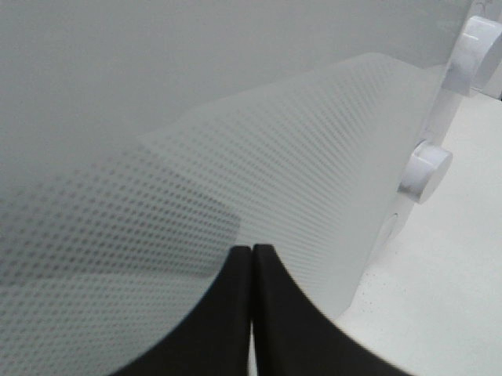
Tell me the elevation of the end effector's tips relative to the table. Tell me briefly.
To bring its tips level with the table, the hand must descend 18.0 cm.
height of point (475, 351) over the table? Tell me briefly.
Relative to the table, the height of point (475, 351) is 0.0 cm.
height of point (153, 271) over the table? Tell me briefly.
Relative to the table, the height of point (153, 271) is 18.3 cm.
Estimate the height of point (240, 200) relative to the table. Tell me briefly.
Measured up from the table, point (240, 200) is at 19.1 cm.
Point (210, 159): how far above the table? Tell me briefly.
Relative to the table, the height of point (210, 159) is 21.2 cm.
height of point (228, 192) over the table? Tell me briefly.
Relative to the table, the height of point (228, 192) is 19.6 cm.
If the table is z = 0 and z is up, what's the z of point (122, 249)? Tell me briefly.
Relative to the table, the height of point (122, 249) is 19.7 cm.
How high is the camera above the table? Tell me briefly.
The camera is 28.1 cm above the table.
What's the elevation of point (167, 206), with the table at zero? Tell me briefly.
Point (167, 206) is 20.3 cm above the table.
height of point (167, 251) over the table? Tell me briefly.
Point (167, 251) is 18.7 cm above the table.
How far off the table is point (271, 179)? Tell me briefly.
Relative to the table, the height of point (271, 179) is 19.2 cm.
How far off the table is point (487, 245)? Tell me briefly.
Point (487, 245) is 0.0 cm above the table.
